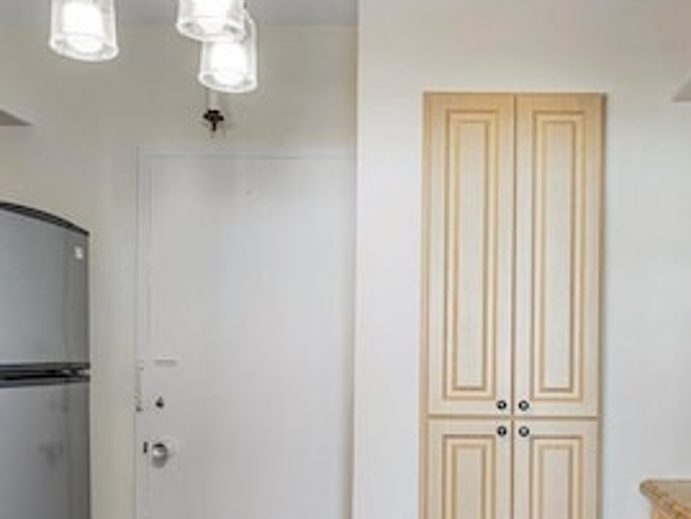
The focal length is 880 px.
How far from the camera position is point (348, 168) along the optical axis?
335cm

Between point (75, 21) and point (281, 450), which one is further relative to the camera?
point (281, 450)

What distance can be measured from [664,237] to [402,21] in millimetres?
1065

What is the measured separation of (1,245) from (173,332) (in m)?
0.78

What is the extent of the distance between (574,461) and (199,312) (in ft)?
4.92

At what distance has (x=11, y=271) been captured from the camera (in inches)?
109

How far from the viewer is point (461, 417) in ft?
8.72

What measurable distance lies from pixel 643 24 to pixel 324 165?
48.2 inches

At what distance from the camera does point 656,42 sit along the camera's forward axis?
2792 millimetres

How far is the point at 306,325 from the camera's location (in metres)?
3.28

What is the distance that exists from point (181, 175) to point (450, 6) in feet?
3.89

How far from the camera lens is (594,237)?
8.74 ft

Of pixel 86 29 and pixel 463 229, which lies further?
pixel 463 229

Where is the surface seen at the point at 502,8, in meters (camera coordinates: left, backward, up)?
(-0.50, -2.86, 0.77)

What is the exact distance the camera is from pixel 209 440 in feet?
10.7

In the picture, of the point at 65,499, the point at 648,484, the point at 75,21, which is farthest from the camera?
the point at 65,499

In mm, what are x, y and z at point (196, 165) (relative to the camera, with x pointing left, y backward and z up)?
(529, -3426, 326)

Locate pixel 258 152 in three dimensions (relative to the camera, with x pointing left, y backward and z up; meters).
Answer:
(0.30, -3.40, 0.37)

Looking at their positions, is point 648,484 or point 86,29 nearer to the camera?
point 86,29

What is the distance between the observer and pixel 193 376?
10.8 feet

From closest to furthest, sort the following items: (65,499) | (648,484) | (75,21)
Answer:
(75,21) → (648,484) → (65,499)

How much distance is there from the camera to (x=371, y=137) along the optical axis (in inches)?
111

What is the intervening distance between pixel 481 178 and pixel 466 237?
189mm
